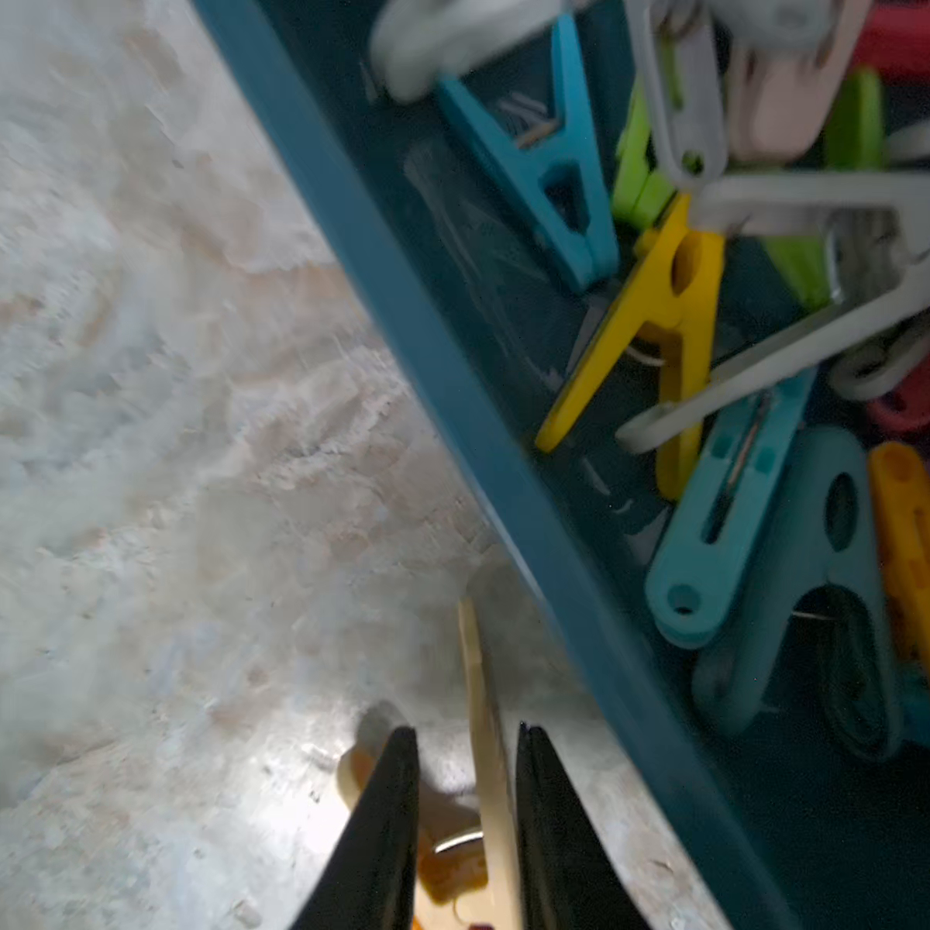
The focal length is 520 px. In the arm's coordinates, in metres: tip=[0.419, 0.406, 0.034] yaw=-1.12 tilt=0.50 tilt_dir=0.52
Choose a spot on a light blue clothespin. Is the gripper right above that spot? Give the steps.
Light blue clothespin: at (694, 576)
Spot straight below the gripper: (457, 710)
Gap right in the image ≈ 0.042 m
Gap up in the image ≈ 0.032 m
Image right, in the arm's axes = (cos(yaw), sin(yaw)) = (cos(-1.12), sin(-1.12)) = (0.436, -0.900)
Image up, in the arm's axes = (-sin(yaw), cos(yaw)) = (0.900, 0.436)
Move = gap right · image right + gap up · image up = 0.042 · (0.436, -0.900) + 0.032 · (0.900, 0.436) = (0.047, -0.024) m
Target = tip + move = (0.419, 0.406) + (0.047, -0.024) = (0.466, 0.382) m
Length of the move = √(0.047² + (-0.024)²) = 0.053 m
Lined up (within 0.02 m)? 0.053 ≥ 0.02, so no
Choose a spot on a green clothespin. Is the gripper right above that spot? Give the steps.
Green clothespin: at (642, 191)
Spot straight below the gripper: (457, 710)
Gap right in the image ≈ 0.036 m
Gap up in the image ≈ 0.100 m
Image right, in the arm's axes = (cos(yaw), sin(yaw)) = (cos(-1.12), sin(-1.12)) = (0.436, -0.900)
Image up, in the arm's axes = (-sin(yaw), cos(yaw)) = (0.900, 0.436)
Move = gap right · image right + gap up · image up = 0.036 · (0.436, -0.900) + 0.100 · (0.900, 0.436) = (0.106, 0.011) m
Target = tip + move = (0.419, 0.406) + (0.106, 0.011) = (0.525, 0.417) m
Length of the move = √(0.106² + 0.011²) = 0.107 m
Lined up (within 0.02 m)? 0.107 ≥ 0.02, so no
